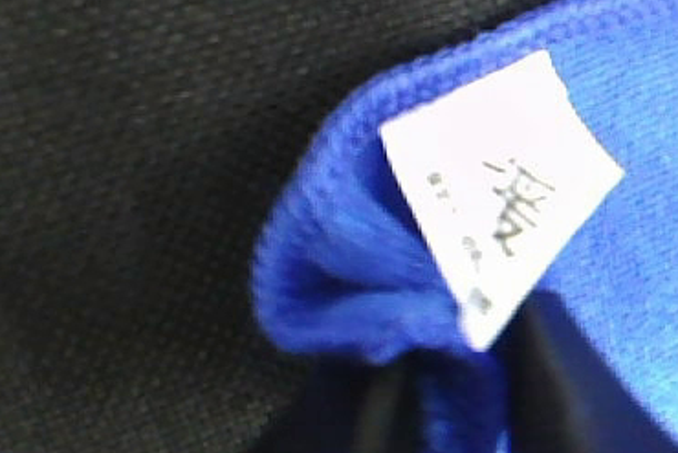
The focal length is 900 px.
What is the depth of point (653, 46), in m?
0.12
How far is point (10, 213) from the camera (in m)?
0.10
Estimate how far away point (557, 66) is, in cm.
11.7
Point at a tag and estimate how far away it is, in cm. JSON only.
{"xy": [501, 171], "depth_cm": 11.0}
